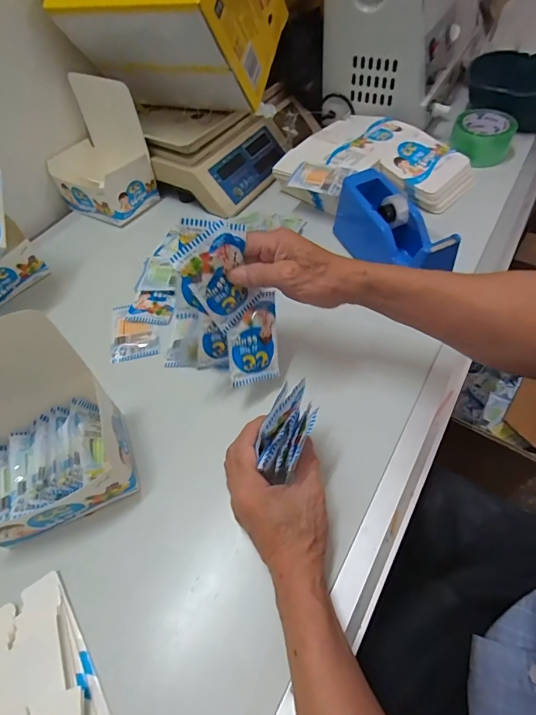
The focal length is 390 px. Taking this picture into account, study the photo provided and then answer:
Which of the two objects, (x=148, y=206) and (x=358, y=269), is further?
(x=148, y=206)

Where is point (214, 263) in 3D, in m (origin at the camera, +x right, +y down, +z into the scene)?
(-0.052, -0.091, 0.383)

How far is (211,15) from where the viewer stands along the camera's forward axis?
20.13 inches

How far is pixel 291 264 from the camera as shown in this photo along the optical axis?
374 millimetres

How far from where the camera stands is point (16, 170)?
2.495ft

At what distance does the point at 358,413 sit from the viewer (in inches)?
19.02

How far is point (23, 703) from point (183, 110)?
0.852 meters

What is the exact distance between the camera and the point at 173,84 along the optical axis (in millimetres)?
661

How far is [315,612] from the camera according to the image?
0.998 feet

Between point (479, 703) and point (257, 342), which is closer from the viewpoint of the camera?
point (479, 703)

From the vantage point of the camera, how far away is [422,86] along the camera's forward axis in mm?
730

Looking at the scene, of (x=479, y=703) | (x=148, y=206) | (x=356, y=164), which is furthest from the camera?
(x=148, y=206)

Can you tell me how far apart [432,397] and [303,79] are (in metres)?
0.703

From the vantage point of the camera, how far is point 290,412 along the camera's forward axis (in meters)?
0.360

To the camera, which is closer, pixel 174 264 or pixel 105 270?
pixel 174 264

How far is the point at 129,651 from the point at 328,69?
963mm

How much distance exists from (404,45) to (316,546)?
0.797m

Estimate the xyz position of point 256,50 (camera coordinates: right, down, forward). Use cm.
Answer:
(-1.9, -49.0, 63.1)

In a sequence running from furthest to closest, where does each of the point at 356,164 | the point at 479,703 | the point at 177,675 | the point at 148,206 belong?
the point at 148,206 > the point at 356,164 > the point at 177,675 > the point at 479,703

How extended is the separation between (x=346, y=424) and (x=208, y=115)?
60.4 centimetres

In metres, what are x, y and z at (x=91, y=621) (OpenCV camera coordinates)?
(-0.163, 0.243, 0.364)

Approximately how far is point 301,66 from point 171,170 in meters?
0.359

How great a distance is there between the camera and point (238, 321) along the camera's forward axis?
16.93 inches
